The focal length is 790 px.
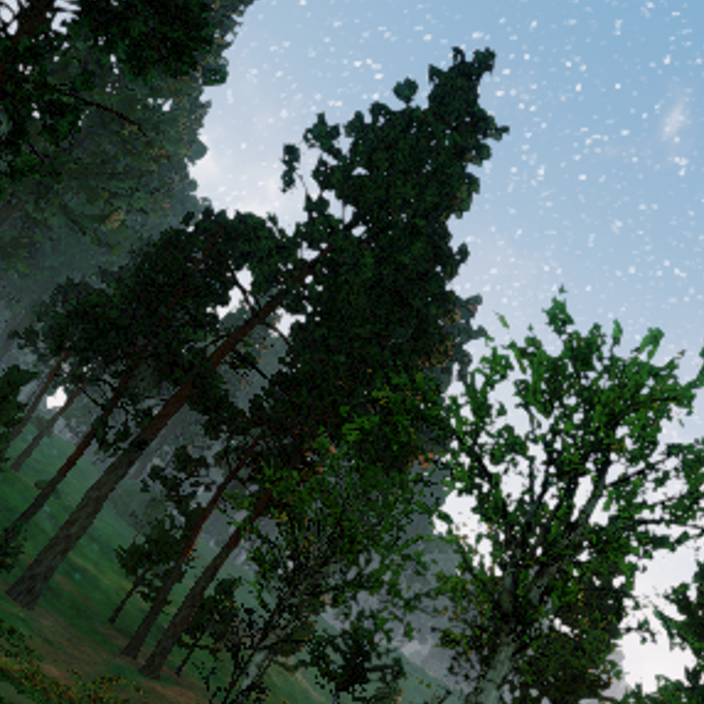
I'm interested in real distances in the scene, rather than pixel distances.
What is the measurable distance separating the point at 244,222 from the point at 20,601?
2498 centimetres

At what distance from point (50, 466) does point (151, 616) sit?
41006mm

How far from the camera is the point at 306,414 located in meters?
43.9

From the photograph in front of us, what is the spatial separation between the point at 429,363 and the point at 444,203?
10.6 meters

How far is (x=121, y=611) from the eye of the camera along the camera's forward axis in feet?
172

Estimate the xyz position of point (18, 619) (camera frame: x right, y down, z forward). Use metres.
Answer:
(-15.30, 12.67, 37.46)

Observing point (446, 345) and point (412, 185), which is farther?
point (412, 185)

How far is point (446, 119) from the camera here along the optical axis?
2098 inches

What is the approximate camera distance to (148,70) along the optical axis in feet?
118

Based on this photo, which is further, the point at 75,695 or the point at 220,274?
the point at 220,274

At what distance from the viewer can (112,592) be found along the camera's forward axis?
55.2m

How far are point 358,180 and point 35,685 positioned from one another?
32559 mm

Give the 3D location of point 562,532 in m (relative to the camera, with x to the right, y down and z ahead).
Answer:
(7.89, 6.80, 27.95)

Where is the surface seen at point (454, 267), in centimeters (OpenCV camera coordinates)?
(634, -475, 4779)

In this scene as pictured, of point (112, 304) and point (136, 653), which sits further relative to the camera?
point (112, 304)

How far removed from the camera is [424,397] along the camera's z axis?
32.4m

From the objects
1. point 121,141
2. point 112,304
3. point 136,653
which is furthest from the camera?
point 121,141

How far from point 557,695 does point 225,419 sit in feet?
97.2

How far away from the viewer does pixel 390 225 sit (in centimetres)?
4740

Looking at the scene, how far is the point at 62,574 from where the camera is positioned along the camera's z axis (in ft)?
170

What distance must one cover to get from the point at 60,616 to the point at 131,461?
947cm

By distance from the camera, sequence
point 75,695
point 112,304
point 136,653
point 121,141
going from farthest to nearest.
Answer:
1. point 121,141
2. point 112,304
3. point 136,653
4. point 75,695

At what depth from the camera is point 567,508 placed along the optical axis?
28.5 meters
